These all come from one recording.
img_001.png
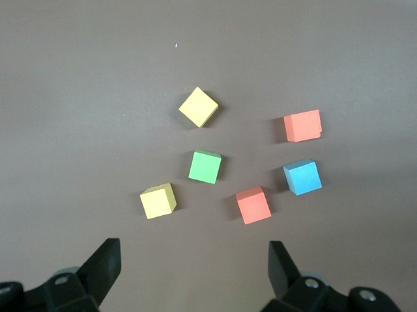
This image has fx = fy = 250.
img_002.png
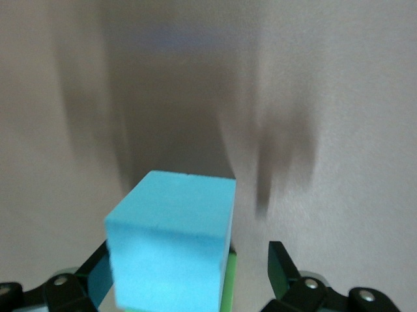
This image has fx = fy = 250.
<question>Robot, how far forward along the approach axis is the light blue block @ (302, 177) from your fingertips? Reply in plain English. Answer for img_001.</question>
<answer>Roughly 394 mm ahead of the tips.</answer>
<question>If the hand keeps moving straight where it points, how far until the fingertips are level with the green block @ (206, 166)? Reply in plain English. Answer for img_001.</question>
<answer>400 mm or so.</answer>
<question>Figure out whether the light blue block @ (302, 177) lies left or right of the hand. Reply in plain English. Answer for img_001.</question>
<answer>Right, I think.</answer>
